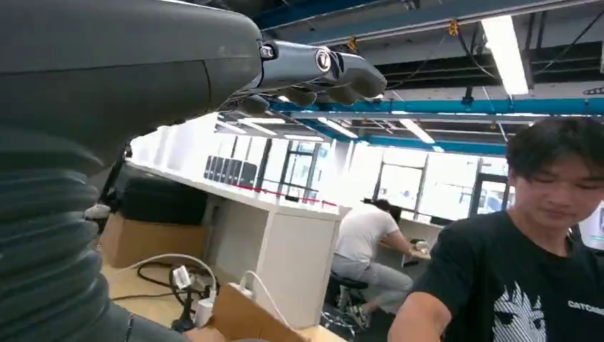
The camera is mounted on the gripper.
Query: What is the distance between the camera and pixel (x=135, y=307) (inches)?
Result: 22.7 inches
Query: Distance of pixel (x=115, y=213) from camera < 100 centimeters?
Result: Yes
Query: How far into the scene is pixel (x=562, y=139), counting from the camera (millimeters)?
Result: 569 millimeters
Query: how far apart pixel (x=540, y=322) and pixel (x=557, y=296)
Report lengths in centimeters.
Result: 6.5 centimeters
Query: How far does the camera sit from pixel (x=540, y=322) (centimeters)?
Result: 59.4 centimeters
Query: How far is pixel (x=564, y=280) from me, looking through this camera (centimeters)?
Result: 61.8 centimeters
